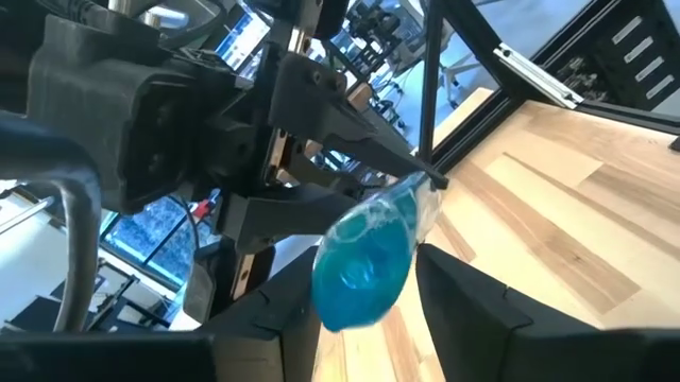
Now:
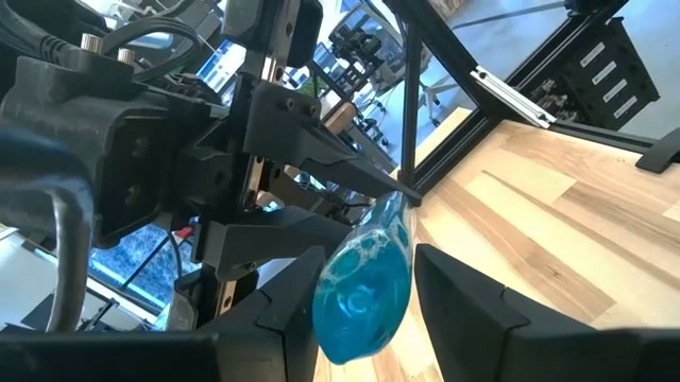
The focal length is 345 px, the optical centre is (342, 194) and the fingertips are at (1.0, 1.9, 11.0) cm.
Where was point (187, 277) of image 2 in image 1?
[207, 248]
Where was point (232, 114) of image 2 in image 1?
[257, 85]
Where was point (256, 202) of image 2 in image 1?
[277, 177]
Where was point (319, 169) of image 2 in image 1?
[343, 145]
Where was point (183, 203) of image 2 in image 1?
[205, 173]
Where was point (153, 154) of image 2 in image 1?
[177, 122]
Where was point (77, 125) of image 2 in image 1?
[104, 88]
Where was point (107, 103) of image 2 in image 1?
[134, 67]
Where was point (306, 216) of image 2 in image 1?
[326, 194]
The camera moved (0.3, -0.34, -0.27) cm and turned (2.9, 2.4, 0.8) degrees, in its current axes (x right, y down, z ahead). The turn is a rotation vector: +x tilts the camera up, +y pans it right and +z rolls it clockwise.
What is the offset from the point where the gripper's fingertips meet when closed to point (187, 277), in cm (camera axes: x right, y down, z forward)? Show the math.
Same point in image 1: (207, 248)
Lens distortion: small
With the camera's turn undone = (207, 248) rotated by (-2.9, -2.4, -0.8) degrees = (190, 269)
Shift in y = 269 - 277 = -8 px, too small to triangulate
Depth ≈ 17.0 cm
Right of the camera = (x - centre x) × depth / focal length = (187 - 342) × 17.0 / 345 = -7.6 cm
Down from the camera = (y - centre y) × depth / focal length = (277 - 194) × 17.0 / 345 = 4.1 cm
From the fingertips = (right, down, depth) - fingertips = (-7.6, 4.1, 17.0) - (1.0, 1.9, 11.0) = (-8.6, 2.2, 6.0) cm
Would closing now pinch that exact spot? no
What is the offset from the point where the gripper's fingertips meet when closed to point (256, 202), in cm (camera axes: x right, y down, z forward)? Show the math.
Same point in image 1: (277, 177)
Lens distortion: small
With the camera's turn undone = (277, 177) rotated by (-2.9, -2.4, -0.8) degrees = (262, 195)
Shift in y = 195 - 202 = -7 px, too small to triangulate
Depth ≈ 17.5 cm
Right of the camera = (x - centre x) × depth / focal length = (256 - 342) × 17.5 / 345 = -4.4 cm
Down from the camera = (y - centre y) × depth / focal length = (202 - 194) × 17.5 / 345 = 0.4 cm
From the fingertips = (right, down, depth) - fingertips = (-4.4, 0.4, 17.5) - (1.0, 1.9, 11.0) = (-5.4, -1.5, 6.5) cm
Would closing now pinch that exact spot? no
